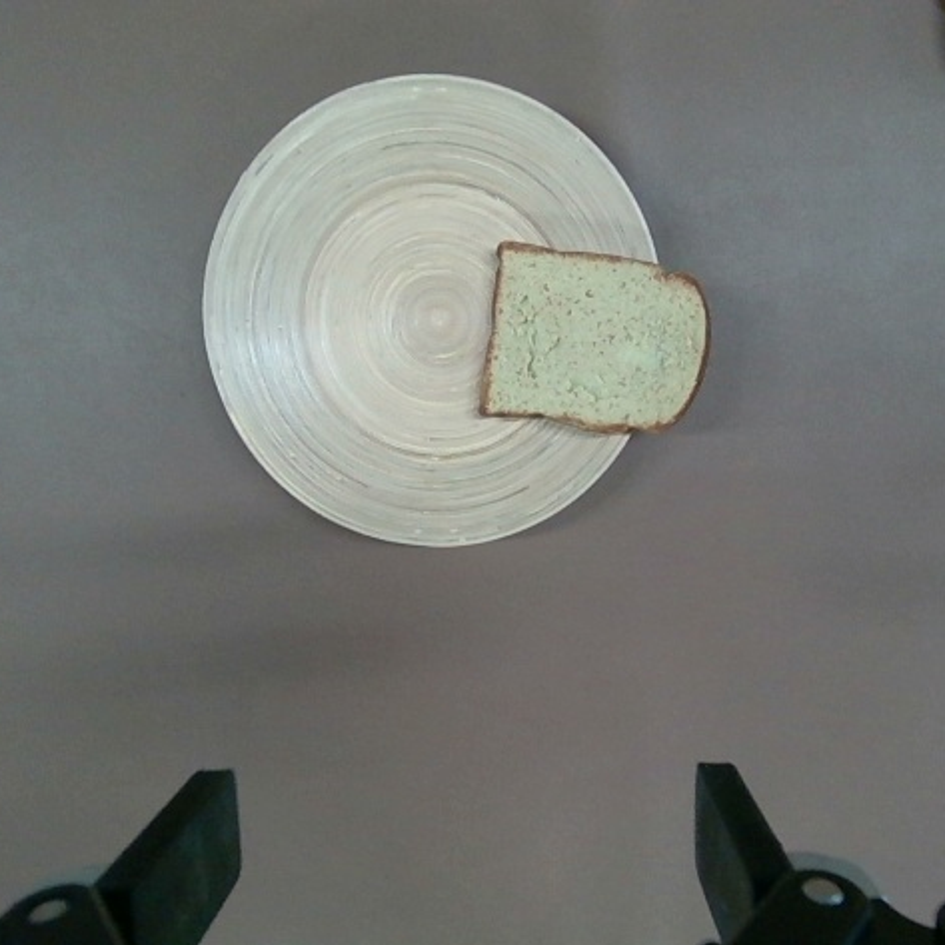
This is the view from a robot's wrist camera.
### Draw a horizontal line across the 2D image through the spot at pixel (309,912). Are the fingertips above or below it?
above

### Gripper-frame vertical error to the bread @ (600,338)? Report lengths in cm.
up 12.8 centimetres

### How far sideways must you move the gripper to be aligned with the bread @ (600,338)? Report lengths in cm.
right 6.1 centimetres

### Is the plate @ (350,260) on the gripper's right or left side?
left

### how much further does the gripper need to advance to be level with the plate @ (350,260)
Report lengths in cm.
~38.0 centimetres

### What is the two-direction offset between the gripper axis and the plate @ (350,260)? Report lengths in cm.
left 10.6 centimetres; up 18.5 centimetres

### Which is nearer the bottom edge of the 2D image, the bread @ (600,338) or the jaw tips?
the jaw tips

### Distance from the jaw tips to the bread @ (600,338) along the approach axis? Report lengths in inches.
~13.5 inches

